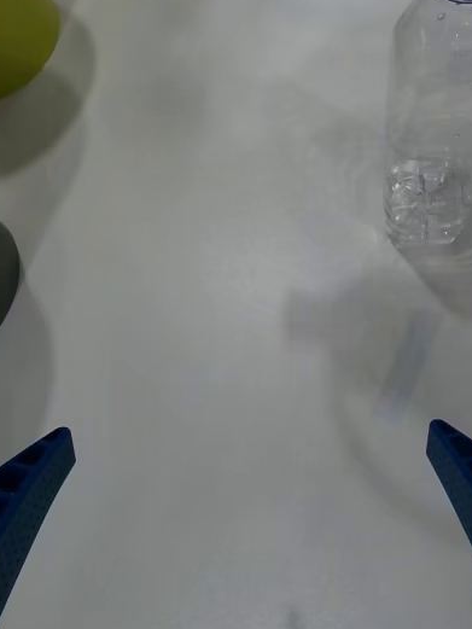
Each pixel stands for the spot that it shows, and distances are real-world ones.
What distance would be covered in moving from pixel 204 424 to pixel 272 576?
0.359 ft

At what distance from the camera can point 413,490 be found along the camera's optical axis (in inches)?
11.93

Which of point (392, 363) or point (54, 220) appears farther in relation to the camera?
point (54, 220)

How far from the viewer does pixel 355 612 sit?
11.55 inches

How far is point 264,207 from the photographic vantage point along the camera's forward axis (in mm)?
385

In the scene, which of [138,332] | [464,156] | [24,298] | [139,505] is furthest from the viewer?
[24,298]

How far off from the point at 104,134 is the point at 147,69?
78mm

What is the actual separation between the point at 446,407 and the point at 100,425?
9.91 inches

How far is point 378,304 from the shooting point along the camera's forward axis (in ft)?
1.117

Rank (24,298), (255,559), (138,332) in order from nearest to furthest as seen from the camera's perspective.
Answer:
(255,559) < (138,332) < (24,298)

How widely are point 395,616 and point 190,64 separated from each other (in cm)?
47.1

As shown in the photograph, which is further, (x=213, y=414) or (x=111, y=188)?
(x=111, y=188)

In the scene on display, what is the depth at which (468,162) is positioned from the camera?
0.806 feet

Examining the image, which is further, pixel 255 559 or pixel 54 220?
pixel 54 220

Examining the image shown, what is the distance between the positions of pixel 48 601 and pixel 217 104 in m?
0.418

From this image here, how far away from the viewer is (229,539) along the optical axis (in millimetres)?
324

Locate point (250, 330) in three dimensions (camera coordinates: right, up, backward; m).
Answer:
(0.011, -0.012, -0.360)

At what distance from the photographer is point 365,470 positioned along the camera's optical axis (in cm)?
31.4

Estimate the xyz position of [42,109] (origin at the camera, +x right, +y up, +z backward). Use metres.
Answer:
(-0.193, 0.205, -0.474)

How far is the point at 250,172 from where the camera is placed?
0.396m

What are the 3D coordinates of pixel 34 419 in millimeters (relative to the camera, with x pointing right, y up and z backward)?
(-161, -84, -386)

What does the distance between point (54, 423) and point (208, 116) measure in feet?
0.956

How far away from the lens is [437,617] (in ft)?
0.925
